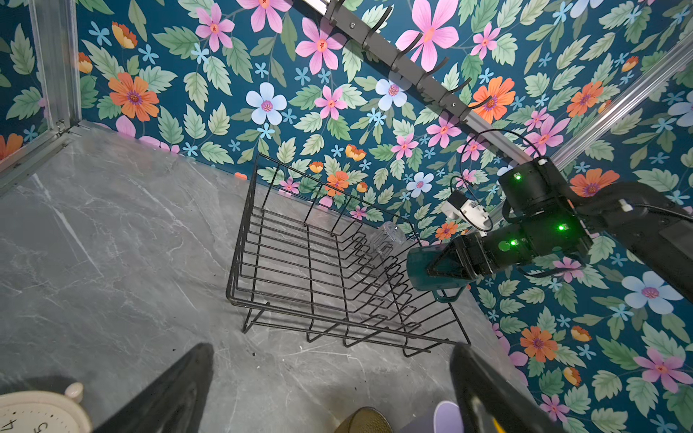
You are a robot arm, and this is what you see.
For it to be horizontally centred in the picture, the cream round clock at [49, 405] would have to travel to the right.
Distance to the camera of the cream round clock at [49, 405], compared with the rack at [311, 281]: closer.
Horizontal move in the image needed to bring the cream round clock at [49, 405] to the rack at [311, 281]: right.
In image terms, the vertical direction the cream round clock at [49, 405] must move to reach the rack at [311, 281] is up.
